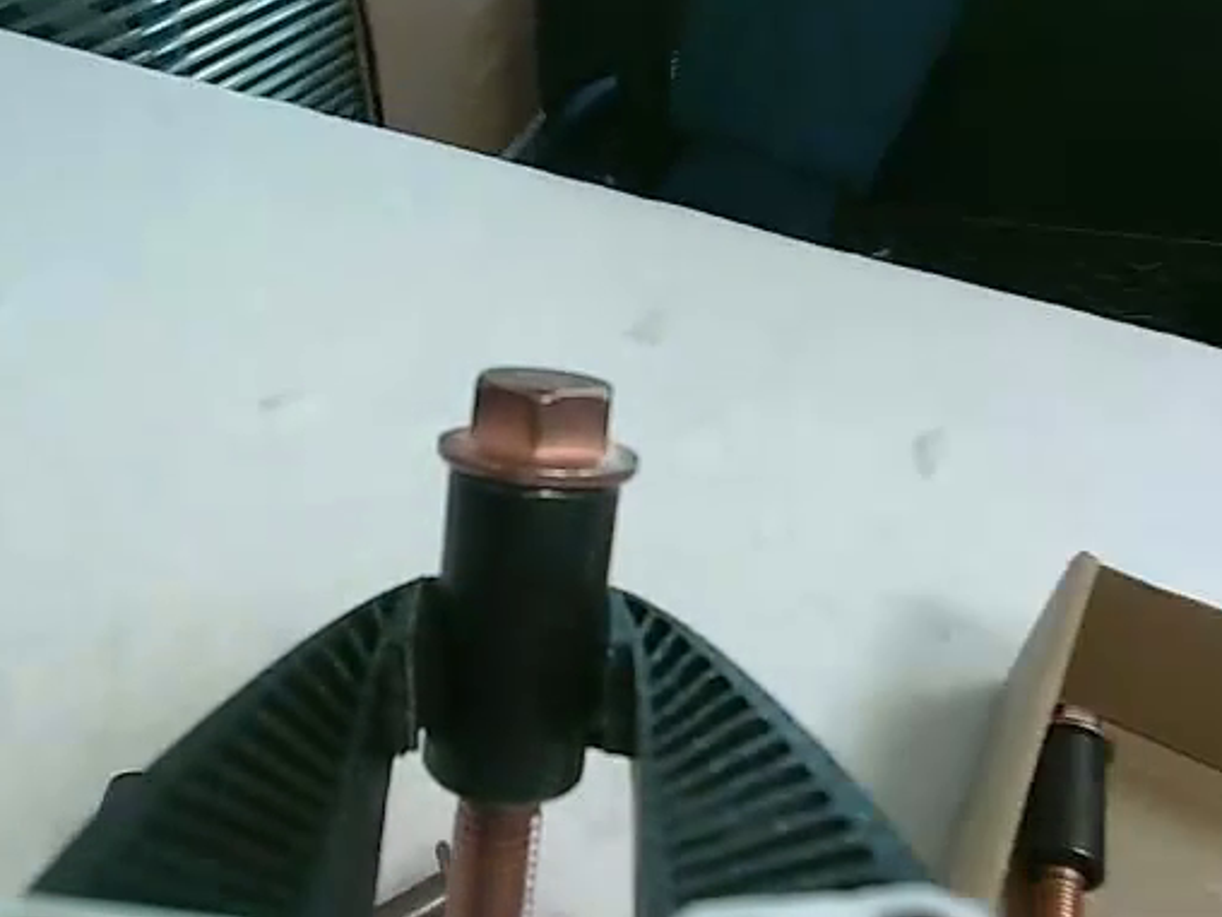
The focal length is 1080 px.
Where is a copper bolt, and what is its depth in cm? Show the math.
Location: (491, 843)
Edge pixels: (445, 904), (526, 913)
Size in pixels = √((526 - 445)² + (913 - 904)²) = 81 px
Actual size ≈ 1.0 cm
Distance = focal length · actual size / size in pixels = 1080 · 1.0 / 81 = 13.3 cm
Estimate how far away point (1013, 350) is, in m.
0.440
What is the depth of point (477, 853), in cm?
13.1
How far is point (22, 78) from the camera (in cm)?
61.2
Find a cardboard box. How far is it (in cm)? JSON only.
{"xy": [1191, 687], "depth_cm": 27.3}
